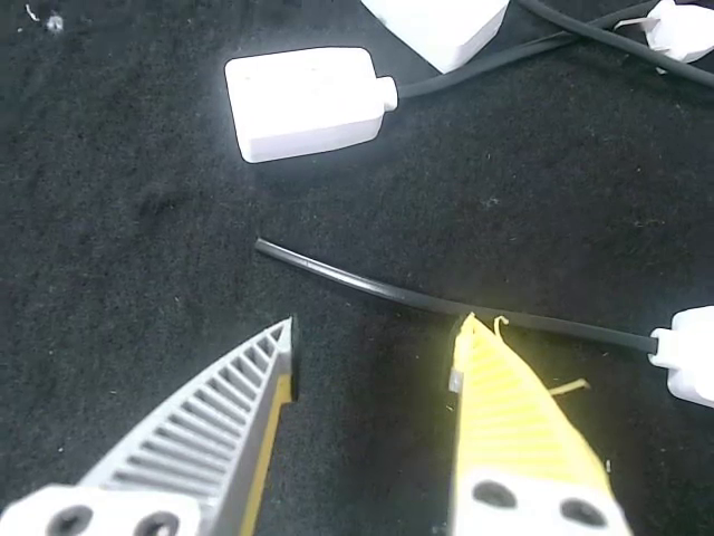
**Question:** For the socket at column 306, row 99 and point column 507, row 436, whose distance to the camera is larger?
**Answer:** The socket at column 306, row 99

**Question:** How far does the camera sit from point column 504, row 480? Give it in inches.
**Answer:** 2.9 inches

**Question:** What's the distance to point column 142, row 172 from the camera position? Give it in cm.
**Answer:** 17.6 centimetres

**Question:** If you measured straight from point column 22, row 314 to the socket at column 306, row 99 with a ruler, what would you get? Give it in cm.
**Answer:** 11.4 centimetres

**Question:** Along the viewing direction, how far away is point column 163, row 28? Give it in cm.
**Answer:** 19.0 centimetres

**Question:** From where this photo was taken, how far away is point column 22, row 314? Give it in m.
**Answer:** 0.165 metres

